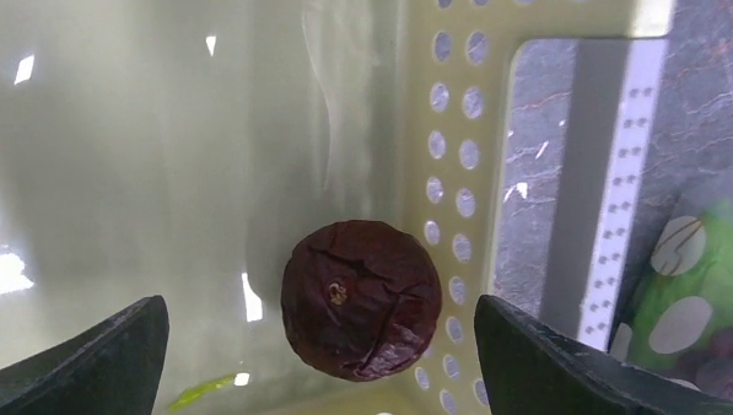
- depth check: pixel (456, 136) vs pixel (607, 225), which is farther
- pixel (456, 136)
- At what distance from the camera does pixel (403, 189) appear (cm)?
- roughly 19.0 cm
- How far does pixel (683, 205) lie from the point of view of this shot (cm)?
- roughly 27.0 cm
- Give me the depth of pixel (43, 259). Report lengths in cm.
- roughly 14.6 cm
